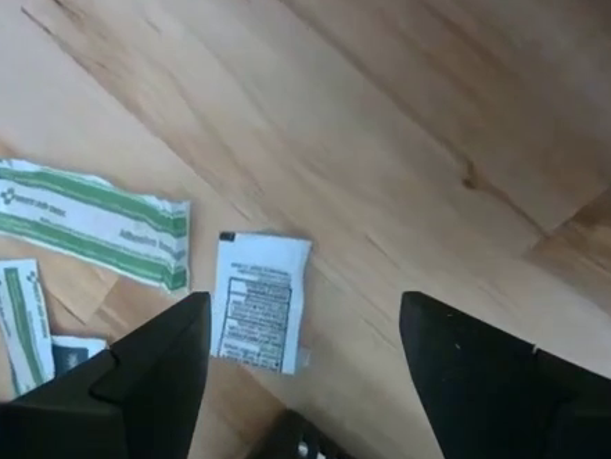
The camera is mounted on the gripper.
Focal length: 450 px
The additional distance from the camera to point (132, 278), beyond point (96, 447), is 0.109 m.
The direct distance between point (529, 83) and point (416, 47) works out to 0.028 m.
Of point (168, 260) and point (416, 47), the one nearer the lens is point (416, 47).
